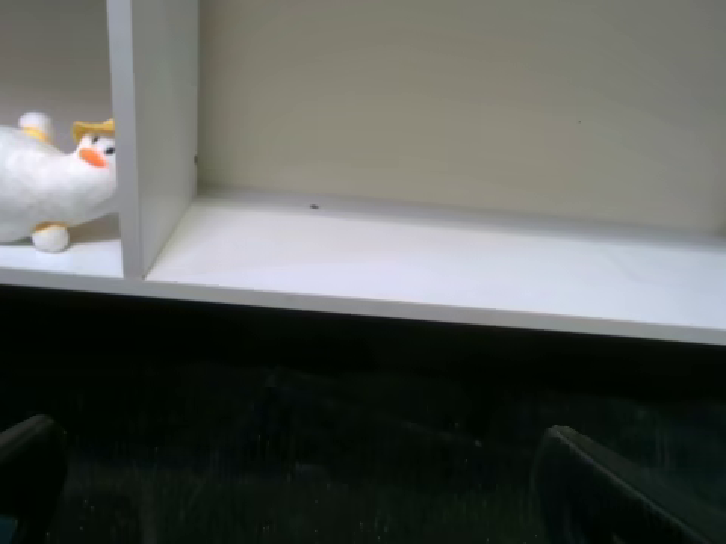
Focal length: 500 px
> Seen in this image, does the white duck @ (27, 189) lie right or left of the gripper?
left
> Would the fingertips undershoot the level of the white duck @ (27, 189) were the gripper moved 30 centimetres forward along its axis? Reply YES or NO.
NO.
